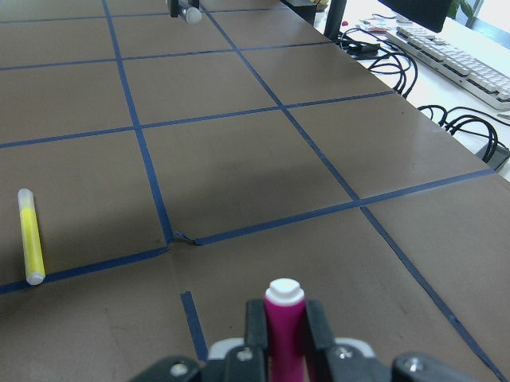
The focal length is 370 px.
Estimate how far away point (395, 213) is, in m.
0.462
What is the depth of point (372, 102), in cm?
66.7
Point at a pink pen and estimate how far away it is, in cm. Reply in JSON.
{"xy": [284, 302], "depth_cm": 13.6}
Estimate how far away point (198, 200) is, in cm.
45.3
